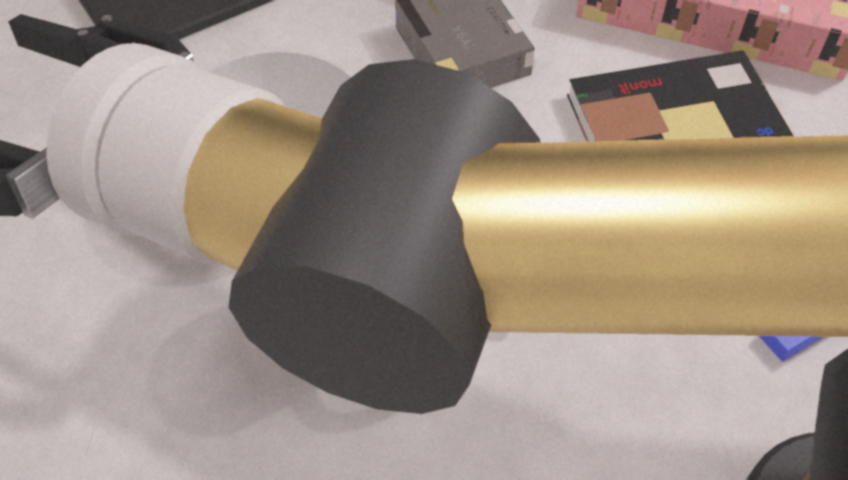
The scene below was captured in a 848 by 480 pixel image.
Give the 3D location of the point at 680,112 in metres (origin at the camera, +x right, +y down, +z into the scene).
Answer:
(0.184, -0.092, 0.705)

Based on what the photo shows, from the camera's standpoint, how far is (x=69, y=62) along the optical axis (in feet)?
1.53

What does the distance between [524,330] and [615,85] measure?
1.410 feet

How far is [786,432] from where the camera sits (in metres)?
0.58

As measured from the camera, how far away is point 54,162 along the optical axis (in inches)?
14.83

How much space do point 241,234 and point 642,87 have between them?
0.45 meters

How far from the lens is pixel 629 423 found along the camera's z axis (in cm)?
58.3

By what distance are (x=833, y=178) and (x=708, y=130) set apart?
0.41 m

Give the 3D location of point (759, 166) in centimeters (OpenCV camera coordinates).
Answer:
(10.2, -2.2, 29.9)

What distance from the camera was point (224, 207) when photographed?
0.34m

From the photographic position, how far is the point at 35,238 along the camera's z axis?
2.166 ft

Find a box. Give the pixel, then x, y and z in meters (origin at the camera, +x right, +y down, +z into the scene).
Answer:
(466, 38), at (0.032, -0.150, 0.730)

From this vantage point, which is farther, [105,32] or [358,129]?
[105,32]

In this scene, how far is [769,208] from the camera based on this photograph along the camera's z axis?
292 mm

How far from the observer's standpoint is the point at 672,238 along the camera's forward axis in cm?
29.6

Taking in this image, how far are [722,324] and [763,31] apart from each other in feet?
1.61

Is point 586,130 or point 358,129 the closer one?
point 358,129

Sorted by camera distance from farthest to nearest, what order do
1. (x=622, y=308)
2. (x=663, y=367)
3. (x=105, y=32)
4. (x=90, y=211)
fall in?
1. (x=663, y=367)
2. (x=105, y=32)
3. (x=90, y=211)
4. (x=622, y=308)
